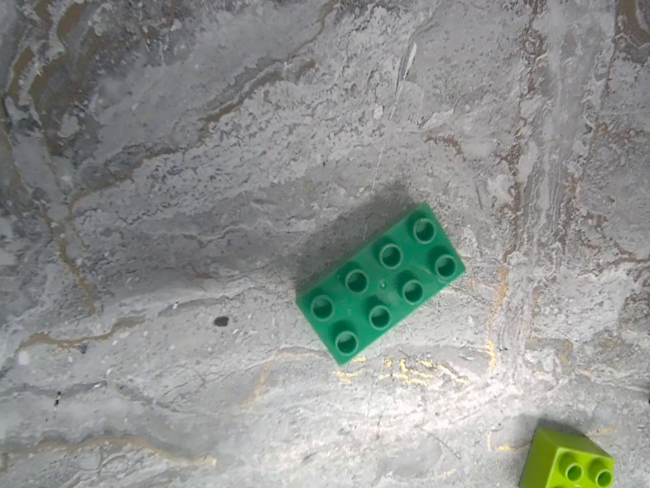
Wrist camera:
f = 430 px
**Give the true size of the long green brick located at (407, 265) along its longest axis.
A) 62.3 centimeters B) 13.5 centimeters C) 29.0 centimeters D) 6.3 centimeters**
D

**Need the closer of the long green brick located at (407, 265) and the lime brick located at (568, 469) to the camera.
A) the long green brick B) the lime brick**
A

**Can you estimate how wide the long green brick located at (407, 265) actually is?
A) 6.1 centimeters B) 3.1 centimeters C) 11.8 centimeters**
B

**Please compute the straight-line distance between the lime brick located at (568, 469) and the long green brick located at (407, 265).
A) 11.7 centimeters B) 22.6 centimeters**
A

